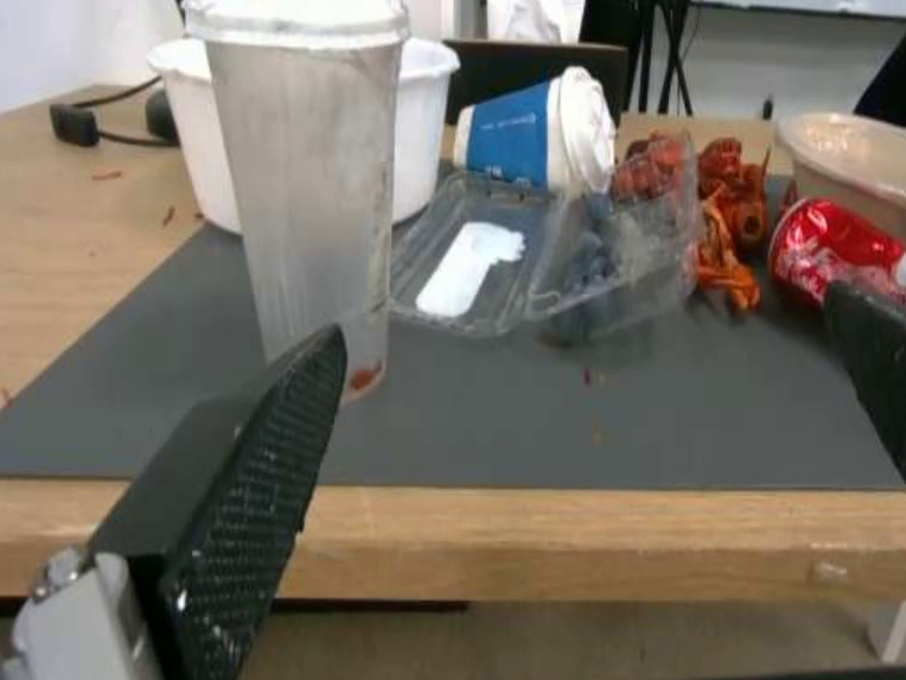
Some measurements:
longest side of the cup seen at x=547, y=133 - 138 millimetres
